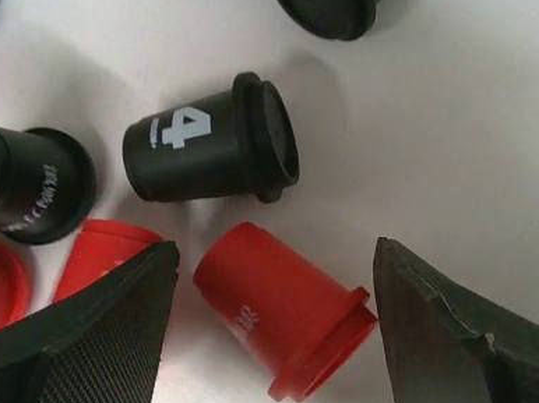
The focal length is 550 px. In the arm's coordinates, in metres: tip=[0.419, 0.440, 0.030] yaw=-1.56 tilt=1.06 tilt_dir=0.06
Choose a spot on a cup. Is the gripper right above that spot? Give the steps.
Cup: at (296, 320)
Spot straight below the gripper: (254, 256)
Error right in the image: about 0.012 m
Error up in the image: about -0.016 m
Image right, in the arm's axes = (cos(yaw), sin(yaw)) = (cos(-1.56), sin(-1.56)) = (0.011, -1.000)
Image up, in the arm's axes = (-sin(yaw), cos(yaw)) = (1.000, 0.011)
Move = error right * image right + error up * image up = 0.012 * (0.011, -1.000) + (-0.016) * (1.000, 0.011) = (-0.016, -0.012) m
Goal = tip + move = (0.419, 0.440) + (-0.016, -0.012) = (0.403, 0.428) m
Length of the move = sqrt((-0.016)^2 + (-0.012)^2) = 0.02000 m
Lined up (within 0.02 m)? 0.02000 >= 0.02, so no
